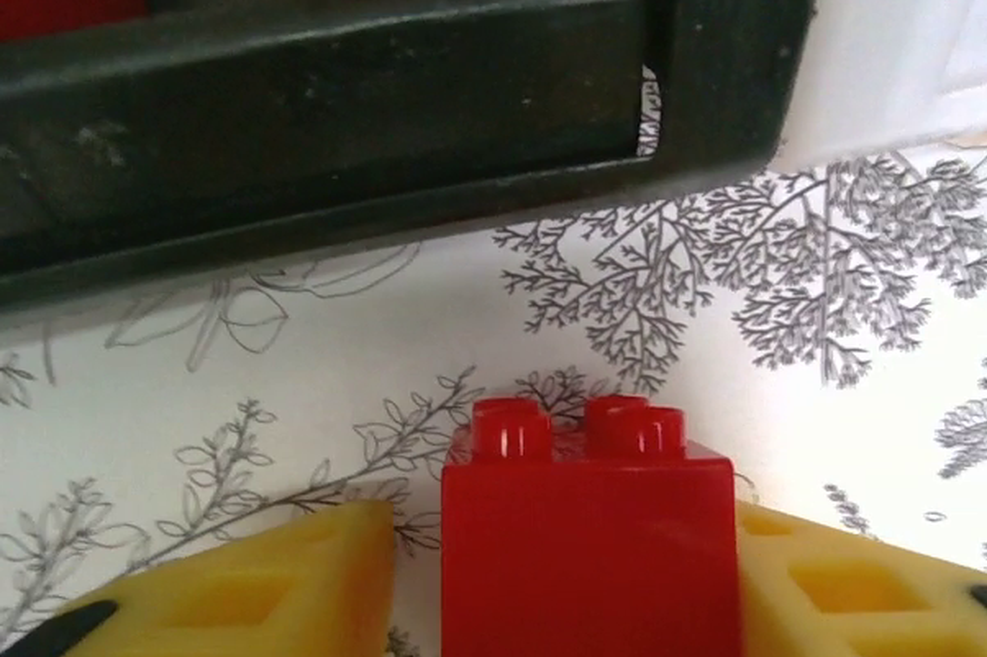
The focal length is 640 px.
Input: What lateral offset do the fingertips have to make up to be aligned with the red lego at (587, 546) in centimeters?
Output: About 0.5 cm to the right.
